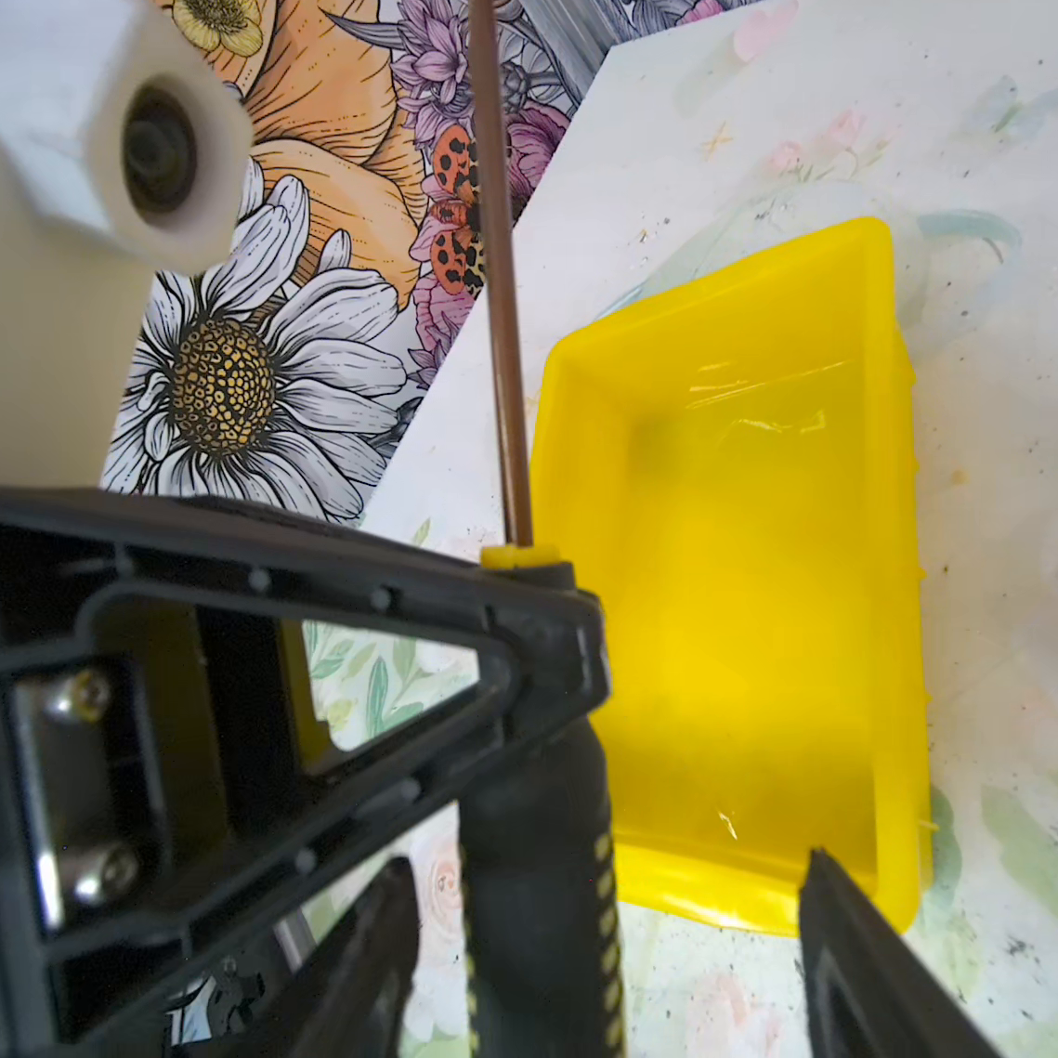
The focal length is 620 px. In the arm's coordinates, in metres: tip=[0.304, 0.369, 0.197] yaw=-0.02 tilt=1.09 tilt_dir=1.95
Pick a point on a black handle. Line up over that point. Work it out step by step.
Black handle: at (543, 860)
Spot straight below the gripper: (599, 887)
Gap right in the picture ≈ -0.005 m
Gap up in the picture ≈ 0.004 m
Picture right, in the arm's axes = (cos(yaw), sin(yaw)) = (cos(-0.02), sin(-0.02)) = (1.000, -0.020)
Picture up, in the arm's axes = (-sin(yaw), cos(yaw)) = (0.020, 1.000)
Move = gap right × picture right + gap up × picture up = -0.005 × (1.000, -0.020) + 0.004 × (0.020, 1.000) = (-0.005, 0.004) m
New position = tip + move = (0.304, 0.369) + (-0.005, 0.004) = (0.299, 0.373) m
Distance to move = √((-0.005)² + 0.004²) = 0.006 m
Lined up to begin with (within 0.02 m)? 0.006 < 0.02, so yes
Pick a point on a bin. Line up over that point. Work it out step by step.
Bin: at (746, 521)
Spot straight below the gripper: (599, 887)
Gap right in the picture ≈ -0.041 m, after correcting for the viewing angle (in raw pixels, the point is right of the landing spot)
Gap up in the picture ≈ 0.151 m
Picture right, in the arm's axes = (cos(yaw), sin(yaw)) = (cos(-0.02), sin(-0.02)) = (1.000, -0.020)
Picture up, in the arm's axes = (-sin(yaw), cos(yaw)) = (0.020, 1.000)
Move = gap right × picture right + gap up × picture up = -0.041 × (1.000, -0.020) + 0.151 × (0.020, 1.000) = (-0.038, 0.152) m
New position = tip + move = (0.304, 0.369) + (-0.038, 0.152) = (0.266, 0.521) m
Distance to move = √((-0.038)² + 0.152²) = 0.157 m
Lined up to begin with (within 0.02 m)? 0.157 ≥ 0.02, so no
